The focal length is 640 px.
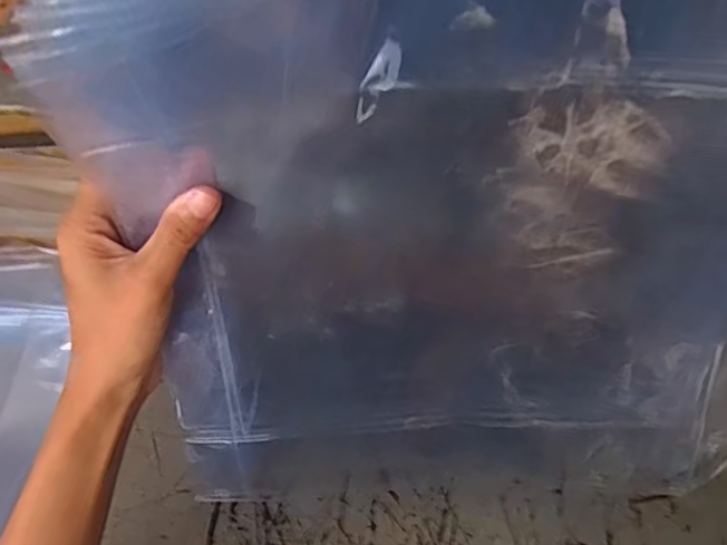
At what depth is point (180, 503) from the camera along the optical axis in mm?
383

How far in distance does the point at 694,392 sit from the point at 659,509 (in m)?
0.086

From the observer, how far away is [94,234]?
27.2 centimetres

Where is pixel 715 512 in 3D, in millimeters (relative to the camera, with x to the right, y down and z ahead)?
(214, 149, 386)

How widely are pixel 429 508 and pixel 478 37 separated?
270 millimetres

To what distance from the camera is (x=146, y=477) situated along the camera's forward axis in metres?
0.394

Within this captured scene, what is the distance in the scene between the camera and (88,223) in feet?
0.889

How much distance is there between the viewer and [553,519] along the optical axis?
0.383 m

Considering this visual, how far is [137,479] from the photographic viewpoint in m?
0.393

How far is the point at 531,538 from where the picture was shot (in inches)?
14.72

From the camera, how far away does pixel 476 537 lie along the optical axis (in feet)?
1.222

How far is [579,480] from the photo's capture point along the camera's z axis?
15.64 inches

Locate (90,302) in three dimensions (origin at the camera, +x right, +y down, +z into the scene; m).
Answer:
(-0.121, 0.014, 0.274)

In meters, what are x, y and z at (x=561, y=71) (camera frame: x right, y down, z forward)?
(0.073, -0.072, 0.254)

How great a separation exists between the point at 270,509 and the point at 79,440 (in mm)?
148
